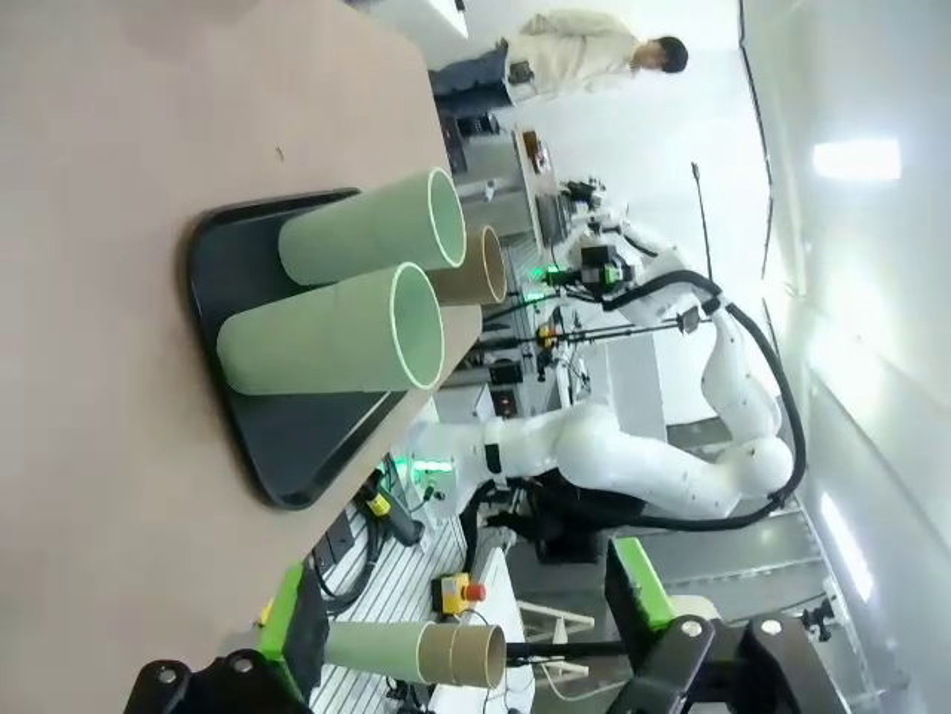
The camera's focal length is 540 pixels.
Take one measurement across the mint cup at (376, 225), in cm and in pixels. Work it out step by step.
True span ≈ 16.9 cm
Opposite edges: (280, 238), (461, 215)
Span in pixels = √((461 - 280)² + (238 - 215)²) = 182 px
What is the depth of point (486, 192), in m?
2.206
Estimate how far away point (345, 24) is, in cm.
63.4
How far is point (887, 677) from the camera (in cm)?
200.5
